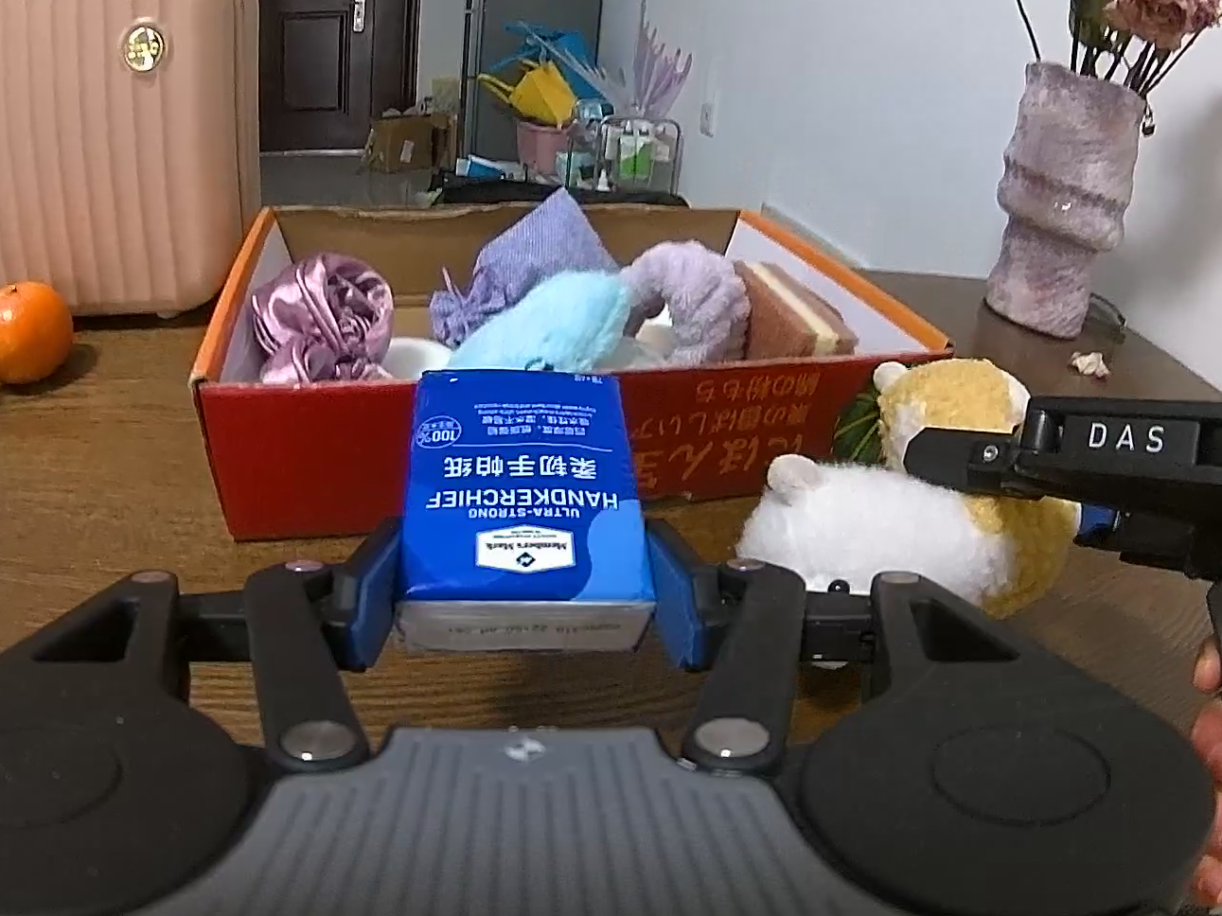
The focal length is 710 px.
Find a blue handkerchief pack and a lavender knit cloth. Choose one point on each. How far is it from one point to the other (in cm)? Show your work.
Blue handkerchief pack: pixel (523, 485), depth ≈ 14.8 cm
Lavender knit cloth: pixel (533, 254), depth ≈ 41.4 cm
Gap across the image ≈ 8.9 cm
Depth gap = 41.4 - 14.8 = 26.6 cm
Total distance = √(gap across the image² + depth gap²) = √(8.9² + 26.6²) = 28.0 cm
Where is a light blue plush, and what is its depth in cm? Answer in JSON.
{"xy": [542, 329], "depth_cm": 26.1}
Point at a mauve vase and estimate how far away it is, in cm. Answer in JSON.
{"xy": [1063, 202], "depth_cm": 47.0}
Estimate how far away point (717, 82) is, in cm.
173.8
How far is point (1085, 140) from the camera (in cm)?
44.0
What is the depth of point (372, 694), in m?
0.201
